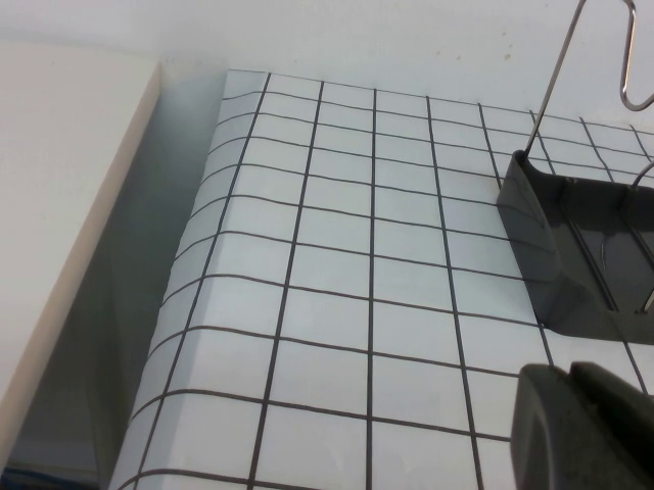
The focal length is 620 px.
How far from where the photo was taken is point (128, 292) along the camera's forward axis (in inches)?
28.05

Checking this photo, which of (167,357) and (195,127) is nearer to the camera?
(167,357)

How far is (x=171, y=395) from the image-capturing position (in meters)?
0.28

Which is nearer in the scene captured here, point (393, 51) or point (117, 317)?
point (393, 51)

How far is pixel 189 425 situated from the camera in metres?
0.27

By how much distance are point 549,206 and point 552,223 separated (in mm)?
18

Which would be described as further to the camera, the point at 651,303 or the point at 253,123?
the point at 253,123

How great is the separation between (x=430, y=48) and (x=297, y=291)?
0.30 m

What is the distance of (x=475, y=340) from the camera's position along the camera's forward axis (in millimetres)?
334

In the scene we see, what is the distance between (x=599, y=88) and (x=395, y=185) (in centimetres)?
24.6

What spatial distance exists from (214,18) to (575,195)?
32.7cm

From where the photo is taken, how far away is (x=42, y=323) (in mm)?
307

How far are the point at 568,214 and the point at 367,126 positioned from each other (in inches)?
6.70

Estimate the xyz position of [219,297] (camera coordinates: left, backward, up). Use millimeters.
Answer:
(56, -332, -24)

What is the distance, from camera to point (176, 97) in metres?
0.57

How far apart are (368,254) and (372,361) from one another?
0.09m

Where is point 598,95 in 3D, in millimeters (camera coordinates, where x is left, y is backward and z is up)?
(-248, -560, 142)

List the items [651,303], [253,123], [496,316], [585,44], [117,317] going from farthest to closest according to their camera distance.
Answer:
[117,317], [585,44], [253,123], [651,303], [496,316]

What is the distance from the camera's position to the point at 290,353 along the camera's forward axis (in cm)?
30.9

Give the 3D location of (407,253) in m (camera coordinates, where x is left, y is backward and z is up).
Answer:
(-0.053, -0.383, 0.000)

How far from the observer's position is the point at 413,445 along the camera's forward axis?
0.28m

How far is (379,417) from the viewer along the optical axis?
28.7 centimetres

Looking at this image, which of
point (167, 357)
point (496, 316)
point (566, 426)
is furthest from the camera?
point (496, 316)
